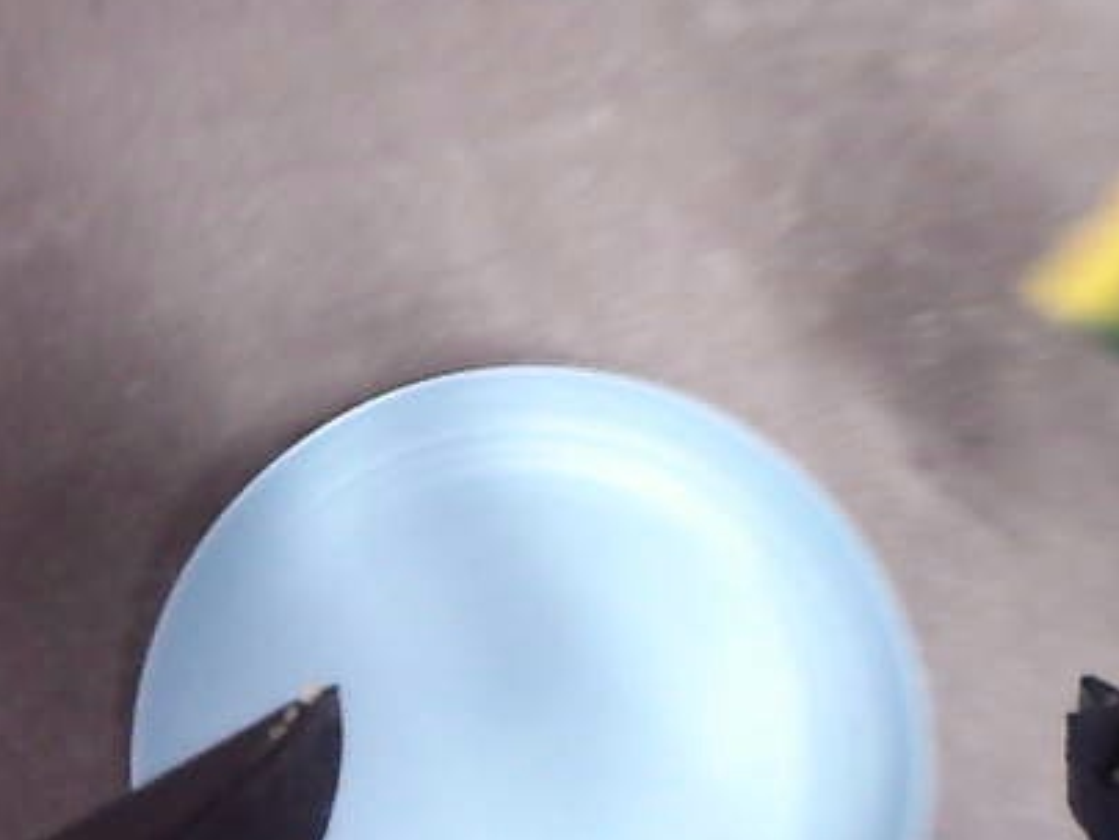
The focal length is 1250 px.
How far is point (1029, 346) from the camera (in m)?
0.444
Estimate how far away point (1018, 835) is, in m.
0.371
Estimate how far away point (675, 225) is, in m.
0.420
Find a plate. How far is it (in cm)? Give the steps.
Location: (634, 822)
Opposite edges: (134, 750), (929, 750)
Size in the image = 929 - 134 = 795 px
Actual size ~ 20.5 cm
Depth = focal length * actual size / size in the image = 1250 * 20.5 / 795 = 32.2 cm
